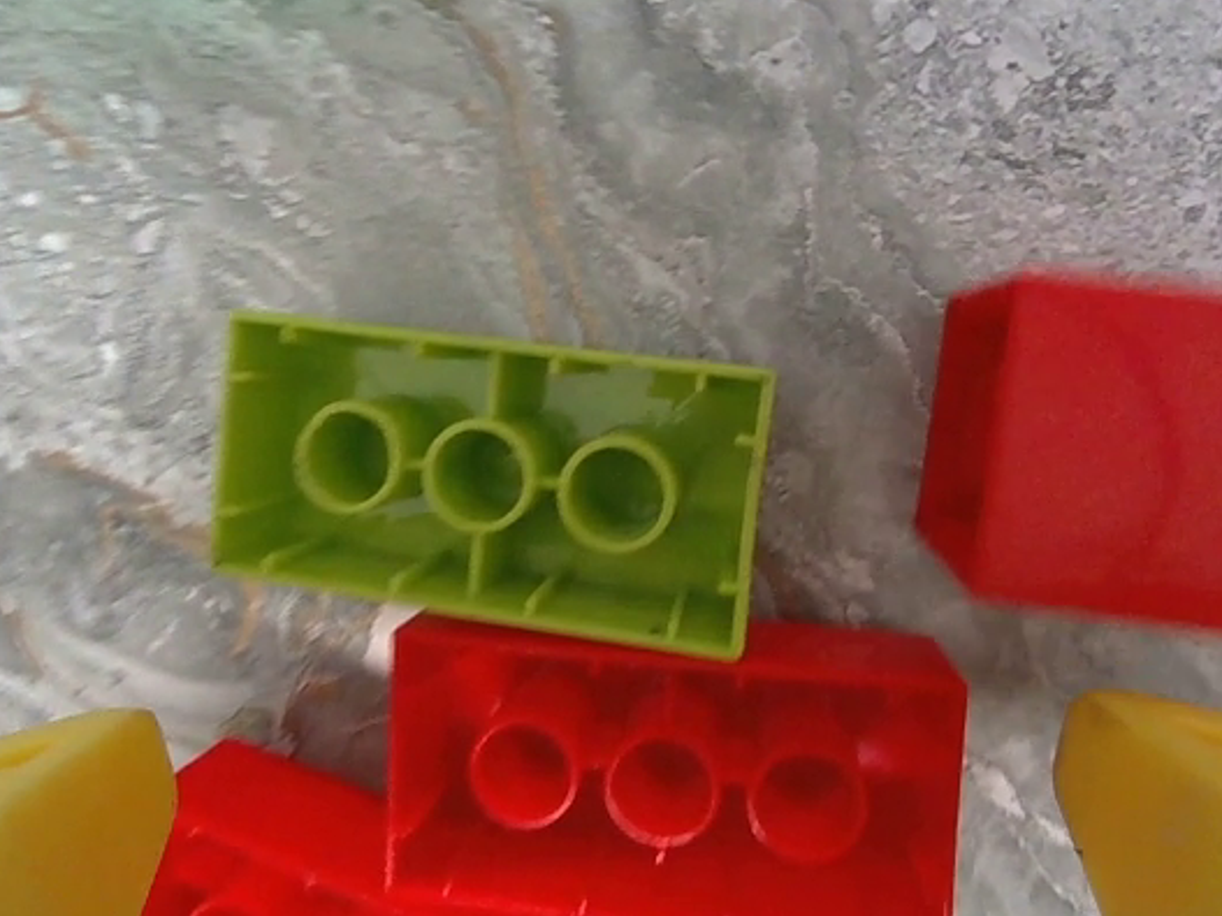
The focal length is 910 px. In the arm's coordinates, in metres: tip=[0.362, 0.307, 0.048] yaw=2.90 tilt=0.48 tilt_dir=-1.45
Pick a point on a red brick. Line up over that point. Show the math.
Red brick: pixel (671, 775)
Going straight down, the gripper lands at: (629, 713)
Gap right in the picture ≈ 0.004 m
Gap up in the picture ≈ -0.007 m
Picture right, in the arm's axes = (cos(yaw), sin(yaw)) = (cos(2.90), sin(2.90)) = (-0.971, 0.239)
Picture up, in the arm's axes = (-sin(yaw), cos(yaw)) = (-0.239, -0.971)
Move = gap right · picture right + gap up · picture up = 0.004 · (-0.971, 0.239) + (-0.007) · (-0.239, -0.971) = (-0.002, 0.008) m
New position = tip + move = (0.362, 0.307) + (-0.002, 0.008) = (0.360, 0.315) m
Distance to move = √((-0.002)² + 0.008²) = 0.008 m
Lined up before the move (within 0.02 m)? 0.008 < 0.02, so yes
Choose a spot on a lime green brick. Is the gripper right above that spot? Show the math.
Lime green brick: pixel (488, 483)
Going straight down, the gripper lands at: (629, 713)
Gap right in the picture ≈ -0.019 m
Gap up in the picture ≈ 0.026 m
Picture right, in the arm's axes = (cos(yaw), sin(yaw)) = (cos(2.90), sin(2.90)) = (-0.971, 0.239)
Picture up, in the arm's axes = (-sin(yaw), cos(yaw)) = (-0.239, -0.971)
Move = gap right · picture right + gap up · picture up = -0.019 · (-0.971, 0.239) + 0.026 · (-0.239, -0.971) = (0.012, -0.030) m
New position = tip + move = (0.362, 0.307) + (0.012, -0.030) = (0.374, 0.277) m
Distance to move = √(0.012² + (-0.030)²) = 0.032 m
Lined up (within 0.02 m)? 0.032 ≥ 0.02, so no
